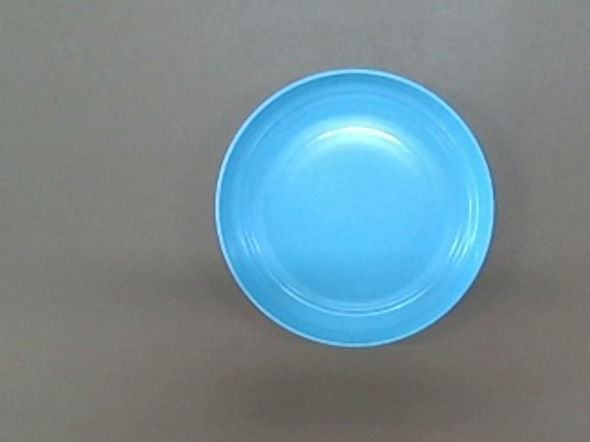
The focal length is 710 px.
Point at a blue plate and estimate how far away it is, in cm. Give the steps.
Position in the image: (355, 203)
Edges: (257, 110), (452, 305)
Apparent size = √((452 - 257)² + (305 - 110)²) = 276 px
Actual size ≈ 19.7 cm
Distance from the camera = focal length × actual size / apparent size = 710 × 19.7 / 276 = 50.7 cm
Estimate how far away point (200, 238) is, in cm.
53.5
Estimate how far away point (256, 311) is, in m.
0.546
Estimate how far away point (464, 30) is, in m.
0.498
